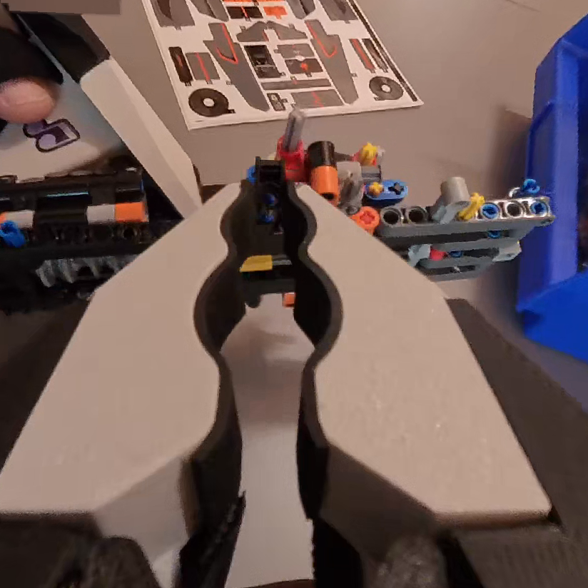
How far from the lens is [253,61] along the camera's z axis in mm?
358

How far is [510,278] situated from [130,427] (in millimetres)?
290

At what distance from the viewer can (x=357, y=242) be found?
0.359ft

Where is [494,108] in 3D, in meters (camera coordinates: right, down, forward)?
(0.139, -0.132, 0.398)

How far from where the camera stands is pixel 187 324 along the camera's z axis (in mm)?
89

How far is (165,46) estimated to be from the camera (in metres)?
0.343

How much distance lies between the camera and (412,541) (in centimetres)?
6.4

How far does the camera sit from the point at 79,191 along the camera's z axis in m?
0.176

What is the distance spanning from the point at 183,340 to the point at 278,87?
0.301 m

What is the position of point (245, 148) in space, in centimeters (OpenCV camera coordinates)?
(-2.9, -8.5, 32.1)

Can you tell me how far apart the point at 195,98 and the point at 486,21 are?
0.876 feet

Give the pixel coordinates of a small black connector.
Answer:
(267,175)

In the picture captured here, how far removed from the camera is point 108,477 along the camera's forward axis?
68mm

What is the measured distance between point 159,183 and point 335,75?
224mm

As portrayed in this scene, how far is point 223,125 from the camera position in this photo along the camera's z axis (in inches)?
12.80
